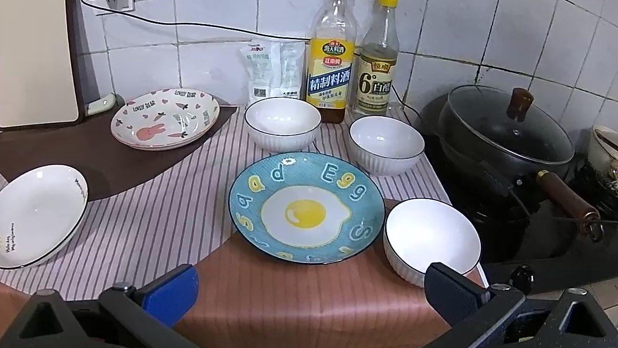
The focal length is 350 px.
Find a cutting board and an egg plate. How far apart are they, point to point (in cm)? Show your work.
Cutting board: at (45, 14), depth ≈ 45.1 cm
Egg plate: at (309, 208), depth ≈ 46.5 cm
Difference across the image ≈ 60.2 cm
Depth difference = 46.5 - 45.1 = 1.4 cm
Distance = sqrt(difference across the image^2 + depth difference^2) = sqrt(60.2^2 + 1.4^2) = 60.2 cm
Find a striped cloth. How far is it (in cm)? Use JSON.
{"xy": [136, 234], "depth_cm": 41.0}
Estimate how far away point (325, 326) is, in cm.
36.4
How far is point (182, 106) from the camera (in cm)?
62.7
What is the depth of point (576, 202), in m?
0.316
